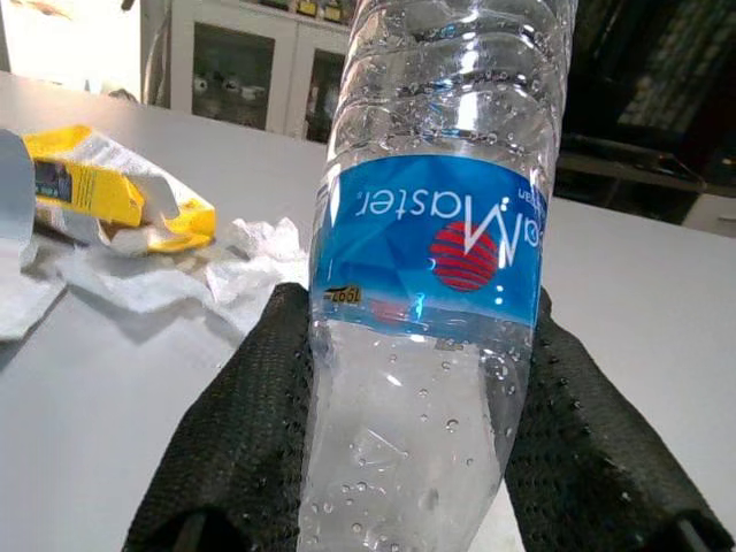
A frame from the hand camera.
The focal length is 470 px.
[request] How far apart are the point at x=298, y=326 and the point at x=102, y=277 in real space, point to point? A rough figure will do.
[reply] 25cm.
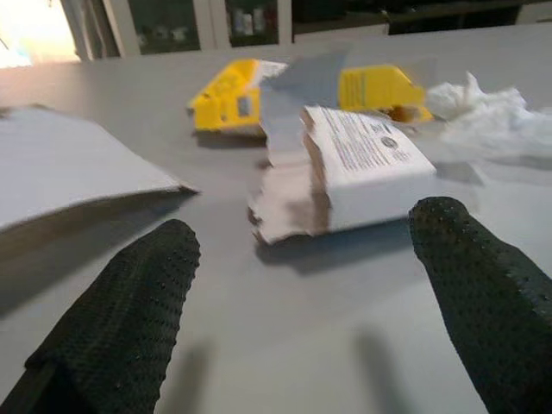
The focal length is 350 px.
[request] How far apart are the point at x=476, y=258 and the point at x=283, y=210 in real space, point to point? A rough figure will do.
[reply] 14cm.
